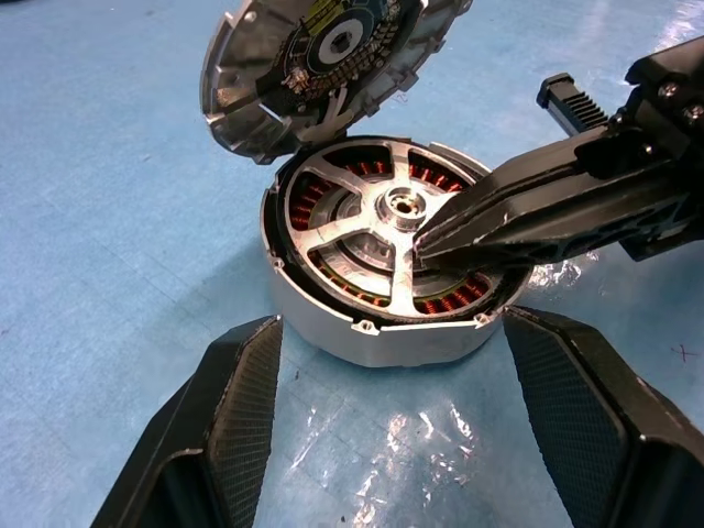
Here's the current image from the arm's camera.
Between the spot at column 156, row 427 and the spot at column 611, row 187, the more distant from the lens is the spot at column 611, row 187.
Between the spot at column 686, row 51 and the spot at column 240, row 451, the more distant from the lens is the spot at column 686, row 51.
Between the spot at column 527, row 388 and the spot at column 74, row 387, the more distant from the lens is the spot at column 74, row 387.
The distance between the lens and the spot at column 387, row 462 is 12.9 cm.
From the spot at column 686, row 51 to the spot at column 527, row 388 it is 9.5 cm.
Taking depth into account, the spot at column 156, row 427 and the spot at column 74, row 387 are 9.4 cm apart.
The estimated distance from the spot at column 387, row 462 to the spot at column 611, row 187 is 9.9 cm.
